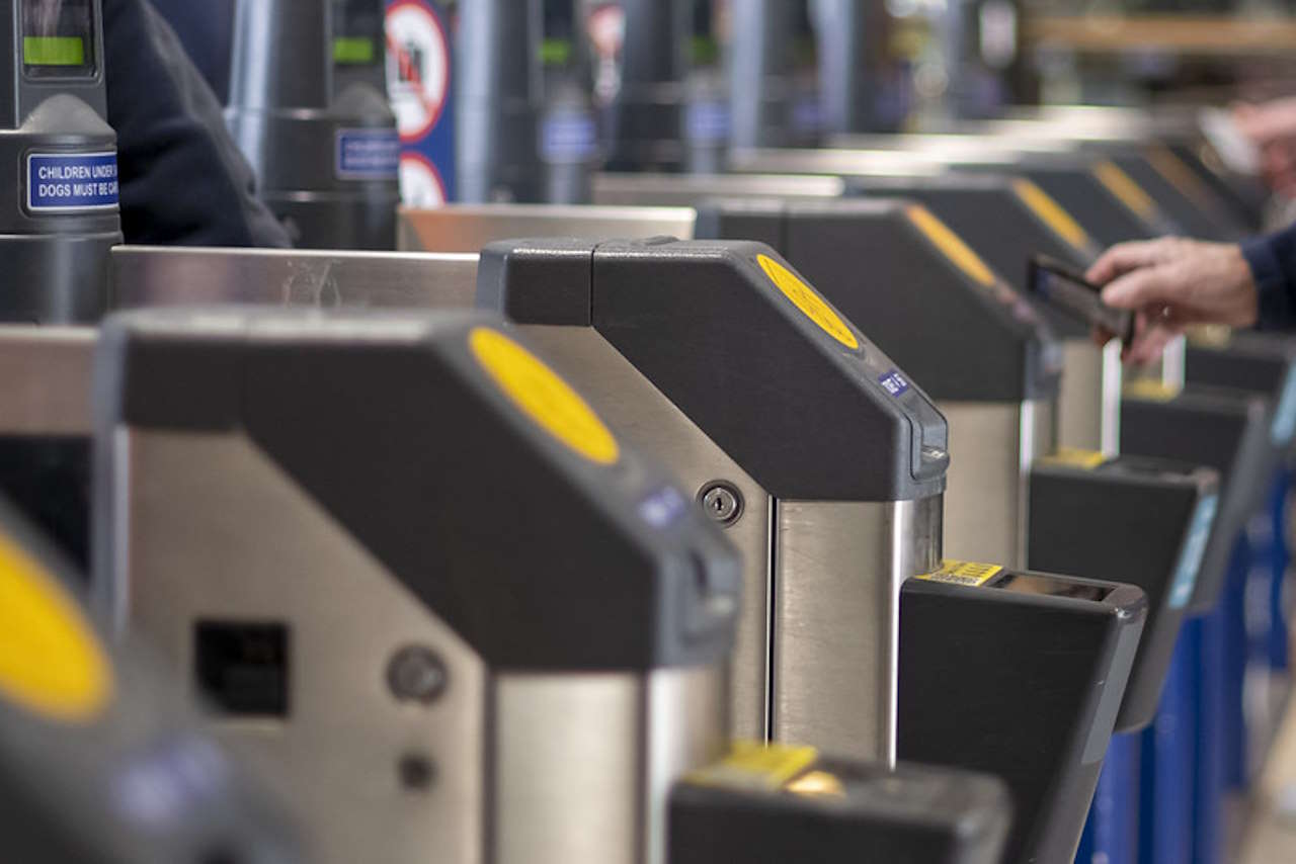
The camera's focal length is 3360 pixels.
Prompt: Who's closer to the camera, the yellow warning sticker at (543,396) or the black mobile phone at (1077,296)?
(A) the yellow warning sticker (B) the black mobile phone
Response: (A) the yellow warning sticker

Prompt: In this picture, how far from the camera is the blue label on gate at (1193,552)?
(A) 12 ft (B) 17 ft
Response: (A) 12 ft

